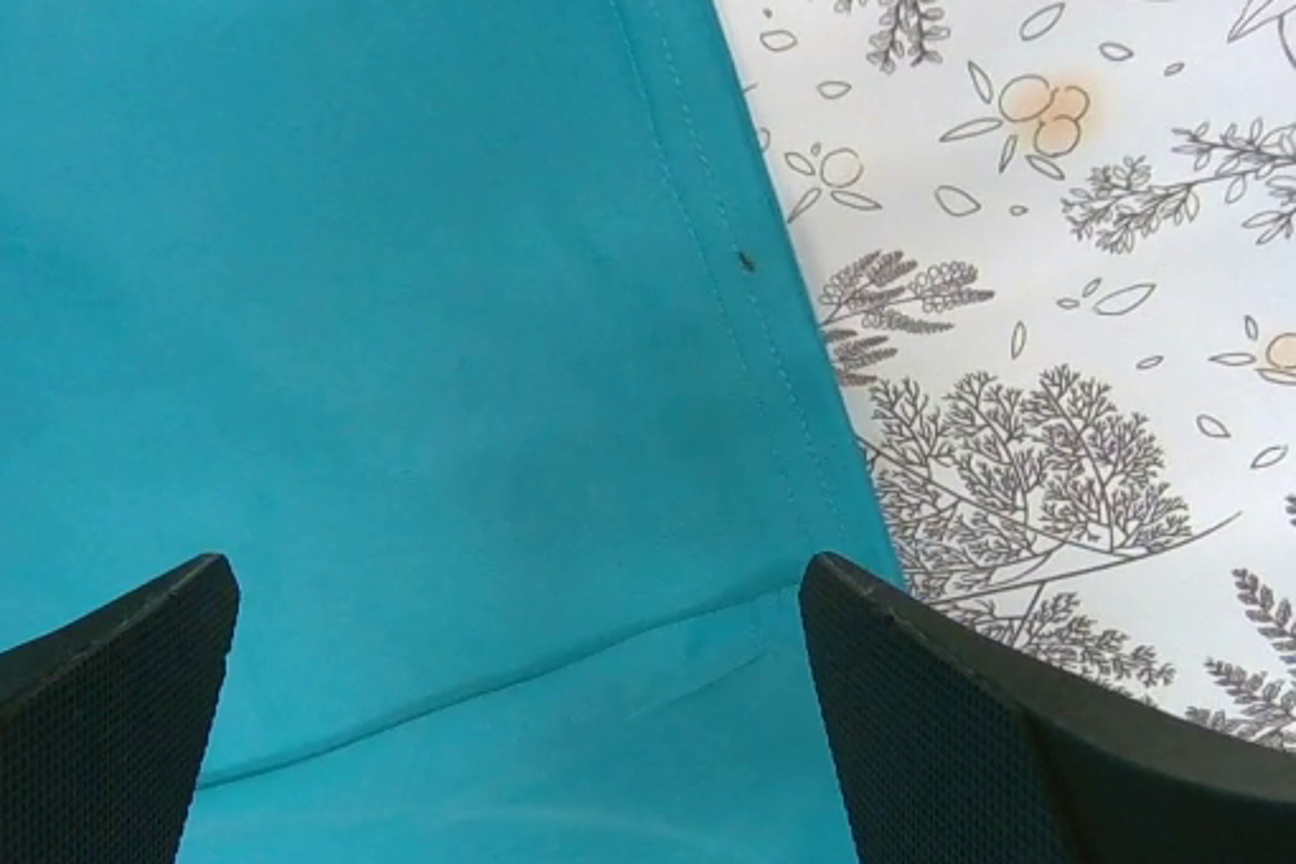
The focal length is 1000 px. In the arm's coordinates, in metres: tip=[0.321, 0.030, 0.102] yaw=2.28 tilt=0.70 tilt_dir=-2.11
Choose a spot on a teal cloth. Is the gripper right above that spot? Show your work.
Teal cloth: pixel (296, 209)
Spot straight below the gripper: (617, 452)
Gap right in the picture: about -0.078 m
Gap up in the picture: about 0.055 m
Picture right, in the arm's axes = (cos(yaw), sin(yaw)) = (cos(2.28), sin(2.28)) = (-0.651, 0.759)
Picture up, in the arm's axes = (-sin(yaw), cos(yaw)) = (-0.759, -0.651)
Move = gap right * picture right + gap up * picture up = -0.078 * (-0.651, 0.759) + 0.055 * (-0.759, -0.651) = (0.009, -0.095) m
New position = tip + move = (0.321, 0.030) + (0.009, -0.095) = (0.330, -0.065) m
Distance to move = sqrt(0.009^2 + (-0.095)^2) = 0.095 m
Lined up (within 0.02 m)? 0.095 >= 0.02, so no
